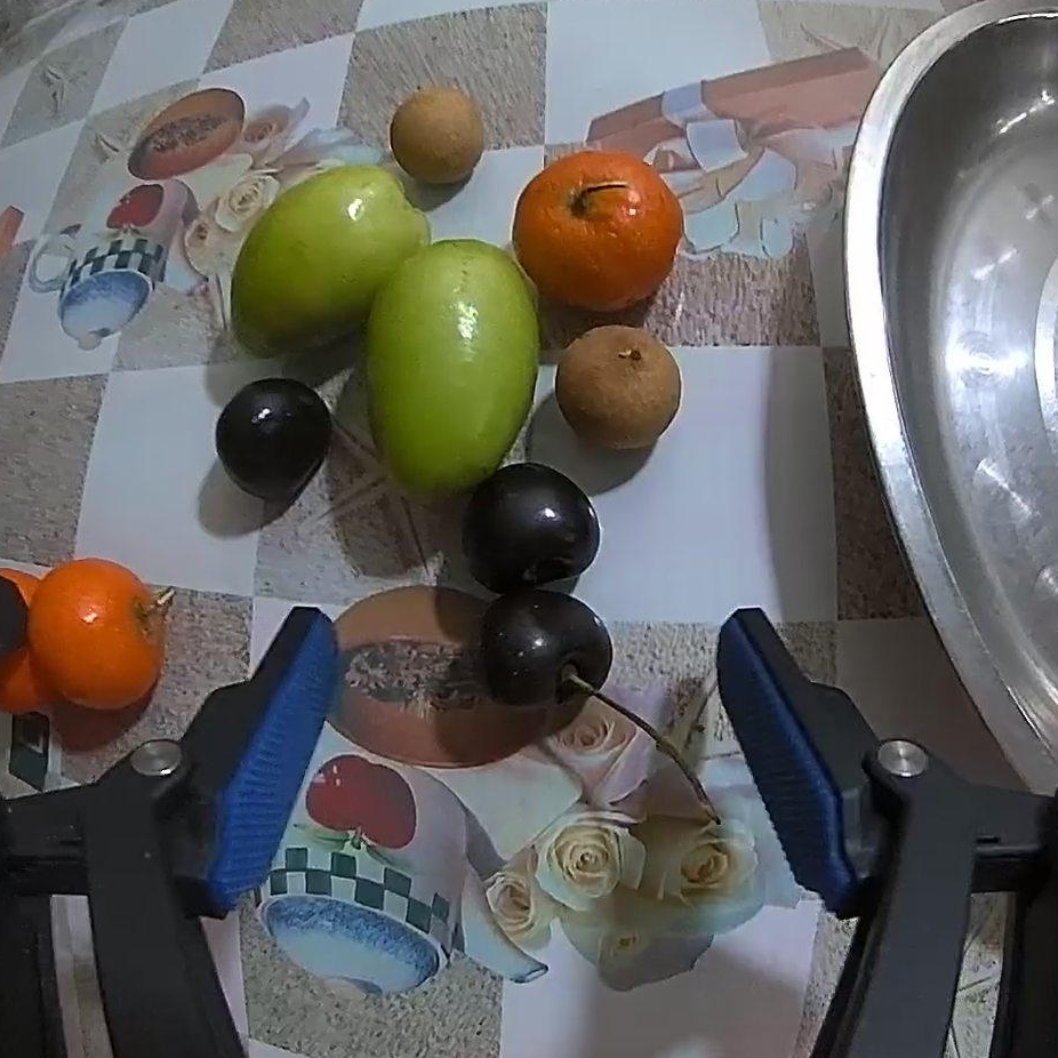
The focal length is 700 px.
- Swinging the camera right or left would put the dark cherry @ (273, 430) closer to the centre of view. Which is it?
- Left
- Would turning the camera right swing it away from or toward the dark cherry @ (273, 430)?
- Away from
- Pushing it away from the image centre, which direction does the steel bowl @ (1023, 161) go: right or left?
- Right
